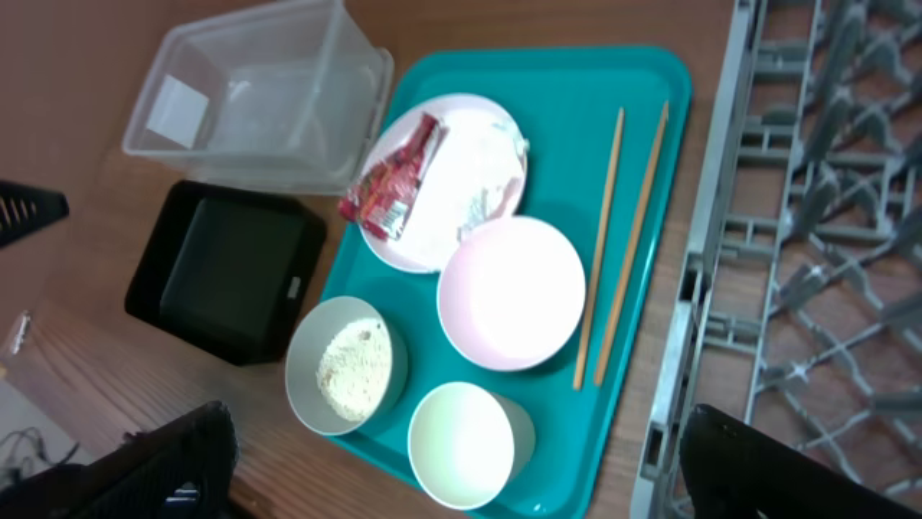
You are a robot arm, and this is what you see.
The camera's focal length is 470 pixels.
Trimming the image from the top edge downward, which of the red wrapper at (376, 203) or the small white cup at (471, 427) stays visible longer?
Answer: The small white cup
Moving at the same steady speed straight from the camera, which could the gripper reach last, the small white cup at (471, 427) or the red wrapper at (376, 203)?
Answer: The red wrapper
